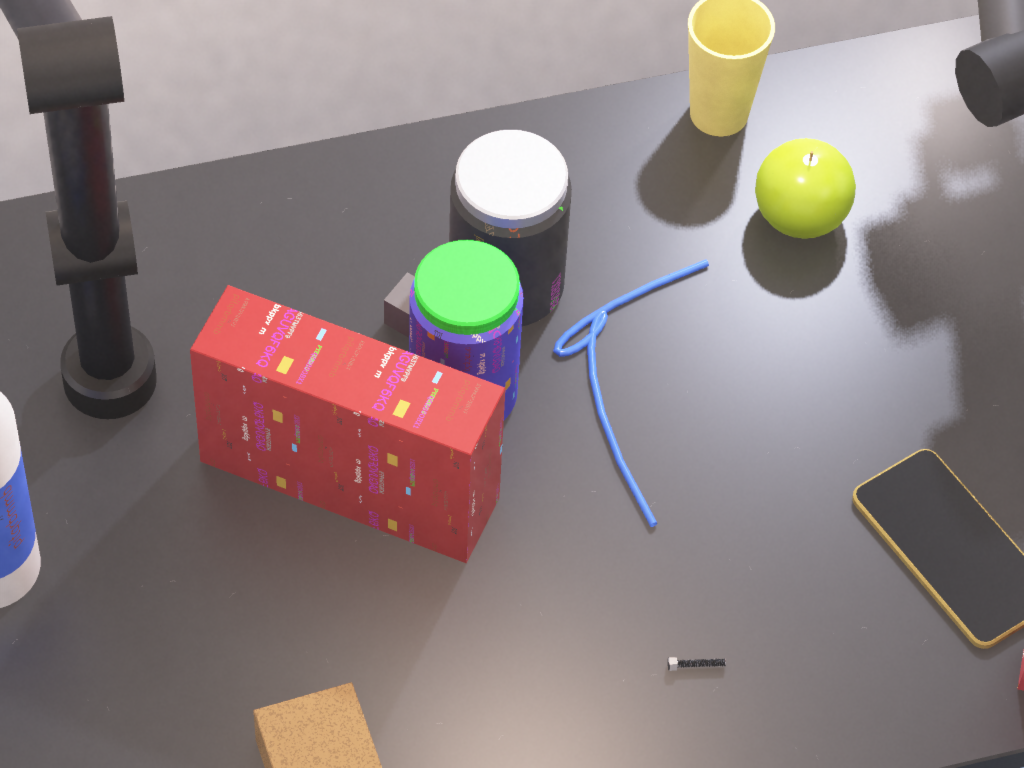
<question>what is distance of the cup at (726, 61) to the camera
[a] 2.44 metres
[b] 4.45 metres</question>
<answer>[a] 2.44 metres</answer>
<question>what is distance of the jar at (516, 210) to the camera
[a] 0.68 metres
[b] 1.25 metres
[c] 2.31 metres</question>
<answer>[c] 2.31 metres</answer>
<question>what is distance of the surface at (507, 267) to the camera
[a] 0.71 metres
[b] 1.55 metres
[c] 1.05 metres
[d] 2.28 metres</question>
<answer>[d] 2.28 metres</answer>
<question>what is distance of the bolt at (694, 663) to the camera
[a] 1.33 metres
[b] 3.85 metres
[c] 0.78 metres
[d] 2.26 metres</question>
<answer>[d] 2.26 metres</answer>
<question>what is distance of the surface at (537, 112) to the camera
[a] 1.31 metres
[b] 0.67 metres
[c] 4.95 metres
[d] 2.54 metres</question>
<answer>[d] 2.54 metres</answer>
